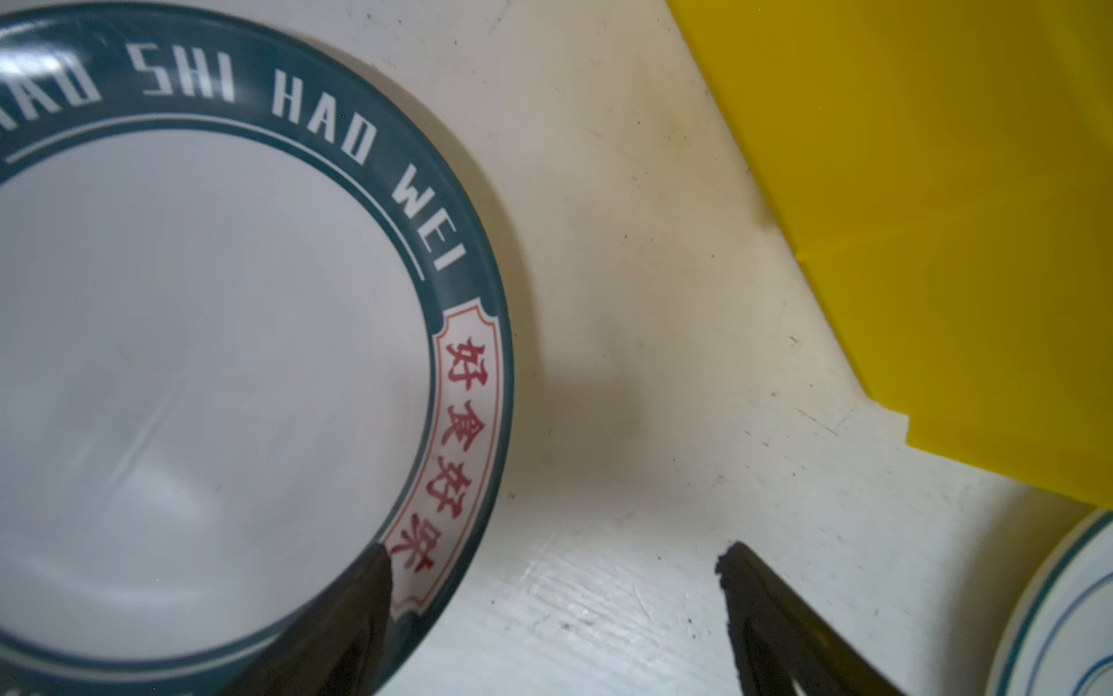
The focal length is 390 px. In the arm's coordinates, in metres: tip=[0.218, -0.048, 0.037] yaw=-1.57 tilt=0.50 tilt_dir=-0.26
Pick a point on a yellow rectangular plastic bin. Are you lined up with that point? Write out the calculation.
Yellow rectangular plastic bin: at (921, 122)
Where the gripper would land: (541, 510)
Error right in the picture ≈ 0.071 m
Error up in the picture ≈ 0.091 m
Picture right, in the arm's axes = (cos(yaw), sin(yaw)) = (cos(-1.57), sin(-1.57)) = (0.001, -1.000)
Picture up, in the arm's axes = (-sin(yaw), cos(yaw)) = (1.000, 0.001)
Move = error right · picture right + error up · picture up = 0.071 · (0.001, -1.000) + 0.091 · (1.000, 0.001) = (0.091, -0.071) m
Goal = tip + move = (0.218, -0.048) + (0.091, -0.071) = (0.309, -0.119) m
Length of the move = √(0.091² + (-0.071)²) = 0.115 m
Lined up (within 0.02 m)? 0.115 ≥ 0.02, so no
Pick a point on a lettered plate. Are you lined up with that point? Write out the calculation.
Lettered plate: at (257, 373)
Where the gripper would land: (541, 510)
Error right in the picture ≈ -0.084 m
Error up in the picture ≈ 0.042 m
Picture right, in the arm's axes = (cos(yaw), sin(yaw)) = (cos(-1.57), sin(-1.57)) = (0.001, -1.000)
Picture up, in the arm's axes = (-sin(yaw), cos(yaw)) = (1.000, 0.001)
Move = error right · picture right + error up · picture up = -0.084 · (0.001, -1.000) + 0.042 · (1.000, 0.001) = (0.042, 0.084) m
Goal = tip + move = (0.218, -0.048) + (0.042, 0.084) = (0.260, 0.036) m
Length of the move = √(0.042² + 0.084²) = 0.094 m
Lined up (within 0.02 m)? 0.094 ≥ 0.02, so no
